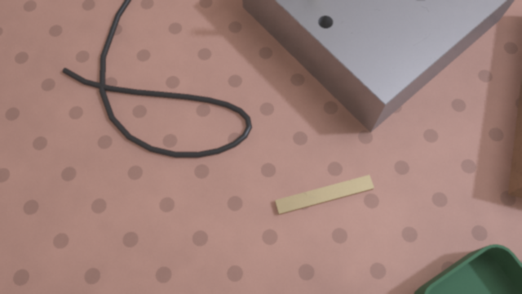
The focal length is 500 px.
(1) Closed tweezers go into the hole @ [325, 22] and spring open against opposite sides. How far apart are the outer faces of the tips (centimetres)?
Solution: About 1.0 cm
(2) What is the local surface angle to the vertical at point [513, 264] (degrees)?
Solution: About 1°
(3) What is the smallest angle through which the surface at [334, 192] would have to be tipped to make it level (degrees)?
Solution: About 0°
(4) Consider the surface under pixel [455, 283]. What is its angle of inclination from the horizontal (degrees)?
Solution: About 0°
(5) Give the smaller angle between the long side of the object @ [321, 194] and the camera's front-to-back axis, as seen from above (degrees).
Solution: About 77°
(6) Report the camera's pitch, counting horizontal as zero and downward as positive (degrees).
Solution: About 70°
